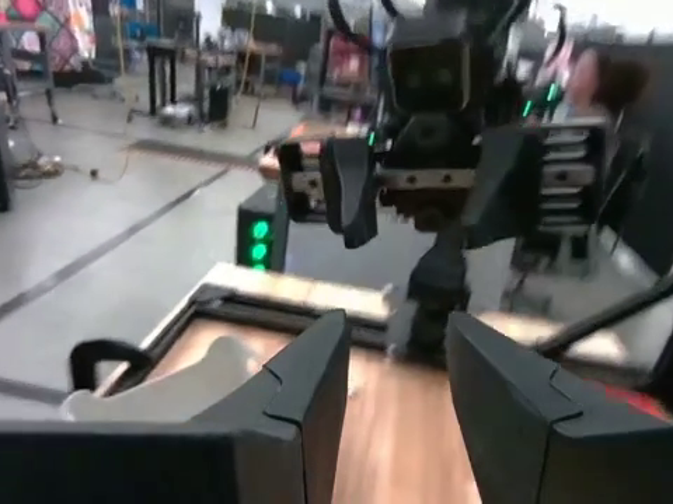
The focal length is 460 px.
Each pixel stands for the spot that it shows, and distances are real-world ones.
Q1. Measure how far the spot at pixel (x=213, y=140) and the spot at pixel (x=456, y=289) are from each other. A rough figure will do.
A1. From the spot at pixel (x=213, y=140) to the spot at pixel (x=456, y=289) it is 17 feet.

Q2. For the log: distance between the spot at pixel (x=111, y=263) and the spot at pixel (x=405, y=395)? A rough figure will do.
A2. Measured point to point, the spot at pixel (x=111, y=263) and the spot at pixel (x=405, y=395) are 8 feet apart.

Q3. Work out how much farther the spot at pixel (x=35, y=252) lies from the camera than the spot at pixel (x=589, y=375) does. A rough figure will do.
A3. Behind the spot at pixel (x=589, y=375), at a greater camera distance, sits the spot at pixel (x=35, y=252), by 6 feet.

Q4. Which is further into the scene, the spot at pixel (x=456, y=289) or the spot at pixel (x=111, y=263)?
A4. Between the spot at pixel (x=456, y=289) and the spot at pixel (x=111, y=263), the greater distance from the camera belongs to the spot at pixel (x=111, y=263).

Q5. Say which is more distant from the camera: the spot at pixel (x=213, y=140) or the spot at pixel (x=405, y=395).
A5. Of the spot at pixel (x=213, y=140) and the spot at pixel (x=405, y=395), the one with the larger depth is the spot at pixel (x=213, y=140).

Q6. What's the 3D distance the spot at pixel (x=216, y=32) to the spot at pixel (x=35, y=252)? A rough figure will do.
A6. The estimated distance from the spot at pixel (x=35, y=252) to the spot at pixel (x=216, y=32) is 12 feet.

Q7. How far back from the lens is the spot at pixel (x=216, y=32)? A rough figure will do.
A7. Judging by eye, the spot at pixel (x=216, y=32) is 17 feet from the camera.

